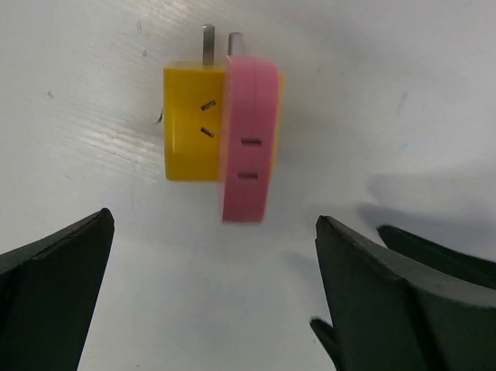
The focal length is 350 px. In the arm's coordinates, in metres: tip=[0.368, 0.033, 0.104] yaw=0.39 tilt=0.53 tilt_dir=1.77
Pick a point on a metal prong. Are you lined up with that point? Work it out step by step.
Metal prong: pixel (207, 29)
Spot straight below the gripper: (209, 186)
Gap right in the image ≈ 0.002 m
Gap up in the image ≈ 0.079 m
Image right, in the arm's axes = (cos(yaw), sin(yaw)) = (cos(0.39), sin(0.39)) = (0.925, 0.380)
Image up, in the arm's axes = (-sin(yaw), cos(yaw)) = (-0.380, 0.925)
Move = gap right × image right + gap up × image up = 0.002 × (0.925, 0.380) + 0.079 × (-0.380, 0.925) = (-0.028, 0.074) m
Goal = tip + move = (0.368, 0.033) + (-0.028, 0.074) = (0.340, 0.107) m
Distance to move = √((-0.028)² + 0.074²) = 0.079 m
Lined up (within 0.02 m)? 0.079 ≥ 0.02, so no
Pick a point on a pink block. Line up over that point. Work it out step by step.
Pink block: pixel (252, 77)
Spot straight below the gripper: (209, 186)
Gap right in the image ≈ 0.012 m
Gap up in the image ≈ 0.060 m
Image right, in the arm's axes = (cos(yaw), sin(yaw)) = (cos(0.39), sin(0.39)) = (0.925, 0.380)
Image up, in the arm's axes = (-sin(yaw), cos(yaw)) = (-0.380, 0.925)
Move = gap right × image right + gap up × image up = 0.012 × (0.925, 0.380) + 0.060 × (-0.380, 0.925) = (-0.012, 0.060) m
Goal = tip + move = (0.368, 0.033) + (-0.012, 0.060) = (0.356, 0.093) m
Distance to move = √((-0.012)² + 0.060²) = 0.061 m
Lined up before the move (within 0.02 m)? 0.061 ≥ 0.02, so no
